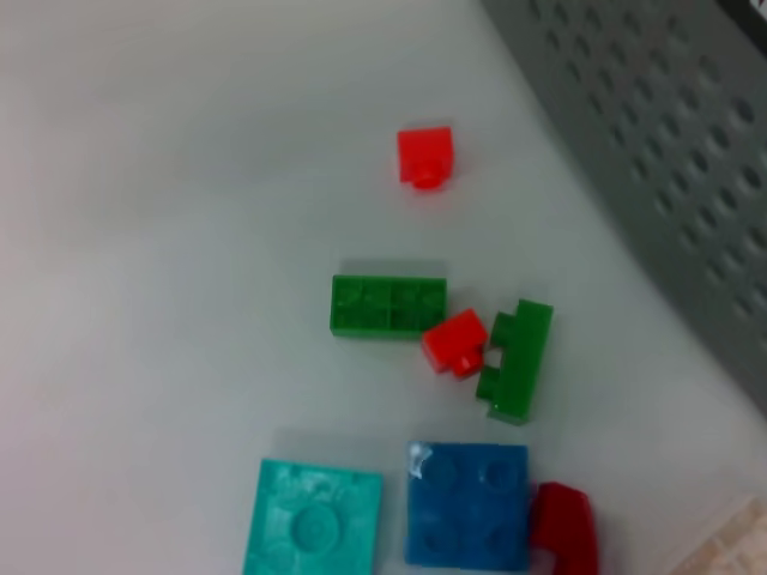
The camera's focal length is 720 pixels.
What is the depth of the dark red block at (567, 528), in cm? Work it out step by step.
Physical size ≈ 1.6 cm
Opposite edges: (531, 528), (595, 528)
Size in the image = 595 - 531 = 64 px
Depth = focal length * physical size / size in the image = 720 * 1.6 / 64 = 18.0 cm
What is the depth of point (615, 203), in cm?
19.6
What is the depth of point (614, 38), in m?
0.161
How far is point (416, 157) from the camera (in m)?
0.212
